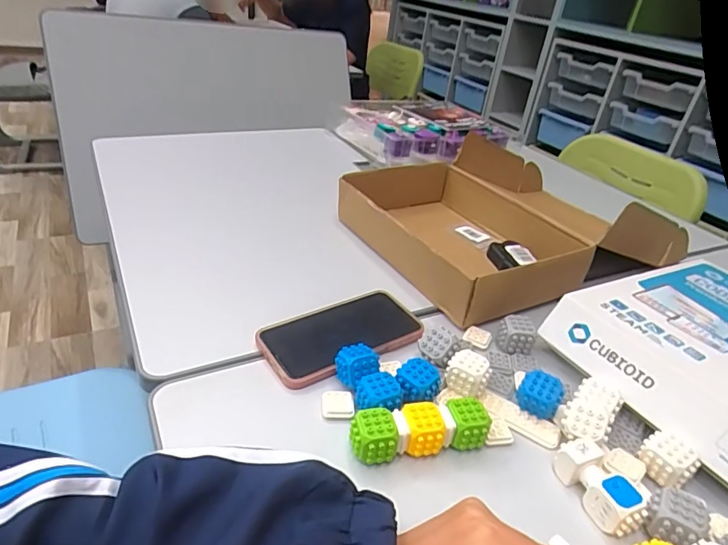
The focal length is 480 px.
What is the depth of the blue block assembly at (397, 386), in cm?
43.2
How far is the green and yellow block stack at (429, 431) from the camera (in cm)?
40.0
